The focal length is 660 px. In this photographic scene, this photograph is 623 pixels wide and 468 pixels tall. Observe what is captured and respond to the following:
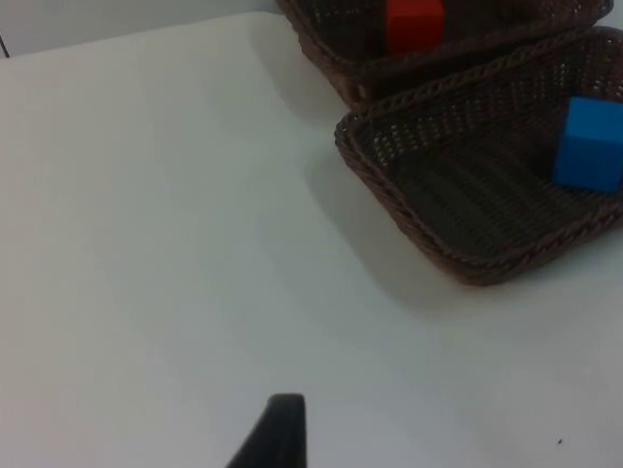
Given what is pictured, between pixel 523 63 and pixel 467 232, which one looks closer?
pixel 467 232

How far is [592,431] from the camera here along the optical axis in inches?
16.24

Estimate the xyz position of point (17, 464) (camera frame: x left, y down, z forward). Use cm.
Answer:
(18.1, 14.2, 41.2)

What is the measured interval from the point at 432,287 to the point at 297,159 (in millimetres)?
179

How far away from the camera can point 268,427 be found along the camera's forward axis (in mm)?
101

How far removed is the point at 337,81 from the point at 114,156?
21.1cm

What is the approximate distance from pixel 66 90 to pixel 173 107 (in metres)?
0.113

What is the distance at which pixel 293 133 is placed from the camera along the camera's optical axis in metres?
0.619

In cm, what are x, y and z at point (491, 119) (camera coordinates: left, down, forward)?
(-15.8, -10.0, 58.6)

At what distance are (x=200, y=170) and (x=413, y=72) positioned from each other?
0.203m

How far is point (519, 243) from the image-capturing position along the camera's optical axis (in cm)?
49.9

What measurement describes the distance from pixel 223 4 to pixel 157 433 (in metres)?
0.496

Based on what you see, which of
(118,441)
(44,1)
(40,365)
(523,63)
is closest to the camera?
(118,441)

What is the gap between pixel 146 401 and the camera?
0.438 m

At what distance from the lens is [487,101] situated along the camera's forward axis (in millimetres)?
576

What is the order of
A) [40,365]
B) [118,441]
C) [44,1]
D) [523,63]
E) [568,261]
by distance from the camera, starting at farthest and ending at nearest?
[44,1] > [523,63] > [568,261] > [40,365] > [118,441]

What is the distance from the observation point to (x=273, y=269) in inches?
20.07

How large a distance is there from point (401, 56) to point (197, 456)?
360 mm

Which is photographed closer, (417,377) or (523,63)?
(417,377)

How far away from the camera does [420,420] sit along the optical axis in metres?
0.421

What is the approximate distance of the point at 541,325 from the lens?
0.467 metres

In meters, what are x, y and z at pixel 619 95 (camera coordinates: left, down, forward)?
(-0.272, -0.122, 0.593)

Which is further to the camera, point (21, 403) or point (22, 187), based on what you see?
point (22, 187)
